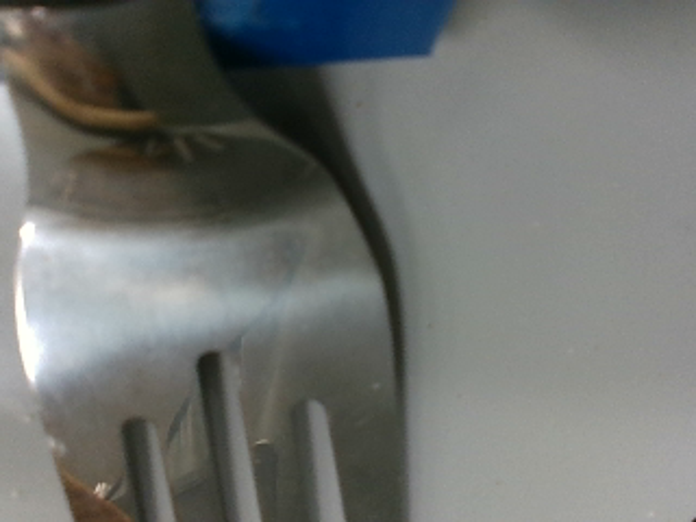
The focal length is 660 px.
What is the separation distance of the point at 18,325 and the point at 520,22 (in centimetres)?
6.5

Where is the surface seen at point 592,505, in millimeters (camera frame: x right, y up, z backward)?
(33, -35, -94)

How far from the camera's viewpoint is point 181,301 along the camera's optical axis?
75 mm

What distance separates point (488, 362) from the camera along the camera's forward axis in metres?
0.09

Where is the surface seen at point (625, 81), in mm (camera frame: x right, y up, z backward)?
(29, 19, -73)

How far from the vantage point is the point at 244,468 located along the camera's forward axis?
0.275 feet

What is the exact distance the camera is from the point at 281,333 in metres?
0.08

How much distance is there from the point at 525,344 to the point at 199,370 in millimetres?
40

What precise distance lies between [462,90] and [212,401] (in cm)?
4.6

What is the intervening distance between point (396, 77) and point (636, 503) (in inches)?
2.69

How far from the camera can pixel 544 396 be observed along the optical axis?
8.7cm

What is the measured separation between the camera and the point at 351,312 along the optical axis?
77 mm

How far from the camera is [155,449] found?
3.20 inches

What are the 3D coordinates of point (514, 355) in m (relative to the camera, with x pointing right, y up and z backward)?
(0.020, -0.012, -0.085)

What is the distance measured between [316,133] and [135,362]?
33mm

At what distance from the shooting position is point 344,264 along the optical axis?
0.07 meters

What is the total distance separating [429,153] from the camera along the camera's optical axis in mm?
75
